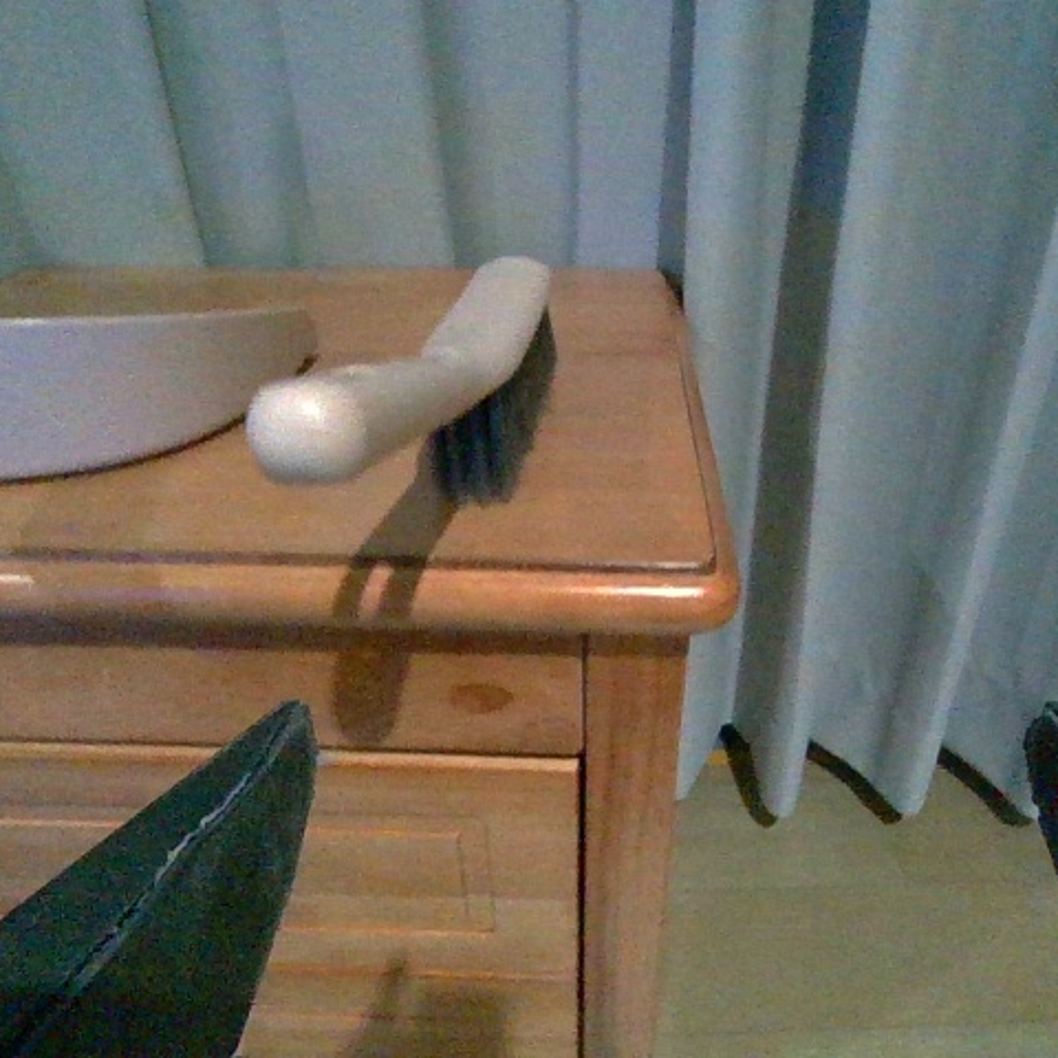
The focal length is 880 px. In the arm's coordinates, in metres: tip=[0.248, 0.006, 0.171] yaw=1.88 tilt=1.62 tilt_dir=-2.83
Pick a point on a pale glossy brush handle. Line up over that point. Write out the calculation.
Pale glossy brush handle: pixel (325, 424)
Spot straight below the gripper: below the image
Offset right in the image ~ -0.064 m
Offset up in the image ~ 0.096 m
Image right, in the arm's axes = (cos(yaw), sin(yaw)) = (cos(1.88), sin(1.88)) = (-0.304, 0.953)
Image up, in the arm's axes = (-sin(yaw), cos(yaw)) = (-0.953, -0.304)
Move = offset right * image right + offset up * image up = -0.064 * (-0.304, 0.953) + 0.096 * (-0.953, -0.304) = (-0.072, -0.090) m
Goal = tip + move = (0.248, 0.006) + (-0.072, -0.090) = (0.176, -0.084) m
Length of the move = sqrt((-0.072)**2 + (-0.090)**2) = 0.115 m
Lined up before the move (within 0.02 m)? 0.115 >= 0.02, so no
